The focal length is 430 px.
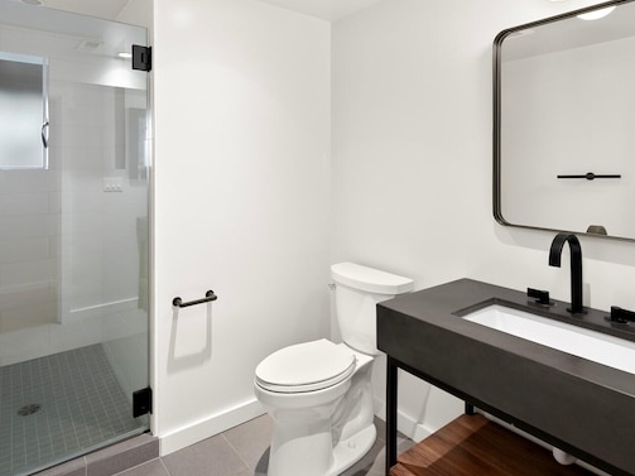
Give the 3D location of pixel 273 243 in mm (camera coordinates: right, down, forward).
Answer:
(-254, 29, 2432)

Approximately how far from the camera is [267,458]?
80.5 inches

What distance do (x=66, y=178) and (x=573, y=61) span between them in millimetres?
2120

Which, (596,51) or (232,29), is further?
(232,29)

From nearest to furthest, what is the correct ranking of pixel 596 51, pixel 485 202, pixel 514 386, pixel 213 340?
pixel 514 386, pixel 596 51, pixel 485 202, pixel 213 340

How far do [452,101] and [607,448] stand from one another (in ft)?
4.77

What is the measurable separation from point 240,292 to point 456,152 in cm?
129

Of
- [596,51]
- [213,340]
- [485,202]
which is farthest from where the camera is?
[213,340]

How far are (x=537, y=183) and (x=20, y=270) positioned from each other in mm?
2217

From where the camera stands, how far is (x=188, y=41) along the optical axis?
2.01 meters

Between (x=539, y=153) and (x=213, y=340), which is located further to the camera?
(x=213, y=340)

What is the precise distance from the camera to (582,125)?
1567mm

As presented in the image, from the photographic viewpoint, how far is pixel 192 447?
2.12m

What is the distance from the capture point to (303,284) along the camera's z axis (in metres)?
2.58

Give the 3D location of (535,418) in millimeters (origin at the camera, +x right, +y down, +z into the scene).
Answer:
(552, 458, 1112)

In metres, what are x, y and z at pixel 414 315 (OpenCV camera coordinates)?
(0.32, 0.26, 1.46)

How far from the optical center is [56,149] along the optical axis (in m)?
1.89

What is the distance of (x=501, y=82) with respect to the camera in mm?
1769

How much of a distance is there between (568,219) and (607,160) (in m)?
0.23

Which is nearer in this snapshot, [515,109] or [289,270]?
[515,109]

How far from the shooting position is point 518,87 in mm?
1733

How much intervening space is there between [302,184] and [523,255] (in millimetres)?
1253

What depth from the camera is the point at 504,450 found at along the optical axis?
64.9 inches
